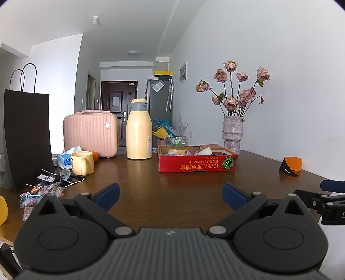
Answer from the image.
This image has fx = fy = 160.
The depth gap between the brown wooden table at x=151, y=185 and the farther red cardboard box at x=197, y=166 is 4.6 inches.
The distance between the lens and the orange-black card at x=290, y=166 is 23.3 inches.
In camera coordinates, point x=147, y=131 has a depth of 31.7 inches.
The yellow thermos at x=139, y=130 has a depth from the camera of 30.9 inches.
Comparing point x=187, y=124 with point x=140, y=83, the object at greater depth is point x=140, y=83.
